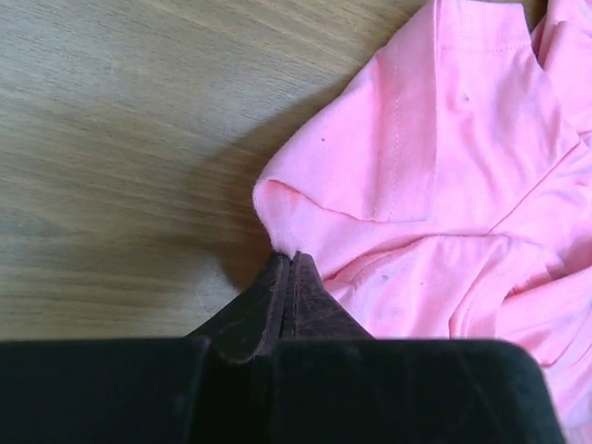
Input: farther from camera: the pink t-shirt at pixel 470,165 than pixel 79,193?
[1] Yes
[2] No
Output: 1
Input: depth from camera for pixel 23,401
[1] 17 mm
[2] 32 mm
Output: 2
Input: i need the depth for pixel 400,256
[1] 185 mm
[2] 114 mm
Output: 1
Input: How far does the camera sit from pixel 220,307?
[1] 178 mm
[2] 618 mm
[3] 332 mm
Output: 1
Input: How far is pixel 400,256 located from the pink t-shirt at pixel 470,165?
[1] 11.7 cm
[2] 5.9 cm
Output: 2
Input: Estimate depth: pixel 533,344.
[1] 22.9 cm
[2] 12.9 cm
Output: 1
